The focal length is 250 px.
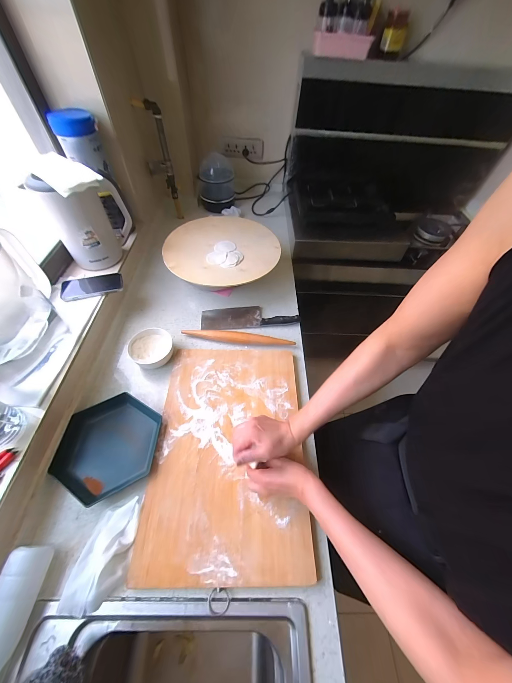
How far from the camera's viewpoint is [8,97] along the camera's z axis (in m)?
0.625

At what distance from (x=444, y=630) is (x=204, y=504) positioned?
0.361 metres

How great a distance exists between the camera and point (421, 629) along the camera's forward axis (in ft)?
0.809

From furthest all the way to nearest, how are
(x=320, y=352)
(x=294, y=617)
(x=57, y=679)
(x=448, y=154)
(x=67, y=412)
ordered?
(x=320, y=352)
(x=448, y=154)
(x=67, y=412)
(x=294, y=617)
(x=57, y=679)

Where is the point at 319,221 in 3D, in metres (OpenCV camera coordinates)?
(0.237, -0.449, 0.940)

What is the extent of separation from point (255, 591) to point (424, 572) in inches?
10.83

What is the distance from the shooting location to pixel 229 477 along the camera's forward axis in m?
0.500

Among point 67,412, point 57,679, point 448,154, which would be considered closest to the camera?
point 57,679

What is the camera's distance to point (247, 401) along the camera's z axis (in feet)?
1.945

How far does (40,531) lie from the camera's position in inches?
17.38

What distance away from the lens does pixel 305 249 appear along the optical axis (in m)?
0.920

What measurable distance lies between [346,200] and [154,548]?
1.342 meters

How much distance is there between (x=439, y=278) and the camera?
0.280m

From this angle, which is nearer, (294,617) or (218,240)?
(294,617)

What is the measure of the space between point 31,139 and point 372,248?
43.23 inches

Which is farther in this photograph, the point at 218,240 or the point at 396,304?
the point at 396,304

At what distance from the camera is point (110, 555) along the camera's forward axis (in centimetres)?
42.1

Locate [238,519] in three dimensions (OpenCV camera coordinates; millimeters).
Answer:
(-32, 328, 462)

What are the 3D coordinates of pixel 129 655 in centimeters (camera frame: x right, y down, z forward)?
(-25.5, 63.2, 50.7)

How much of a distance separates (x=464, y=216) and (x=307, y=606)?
68.41 inches

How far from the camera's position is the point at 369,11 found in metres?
0.895

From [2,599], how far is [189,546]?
25.7 centimetres

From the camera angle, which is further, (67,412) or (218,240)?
(218,240)
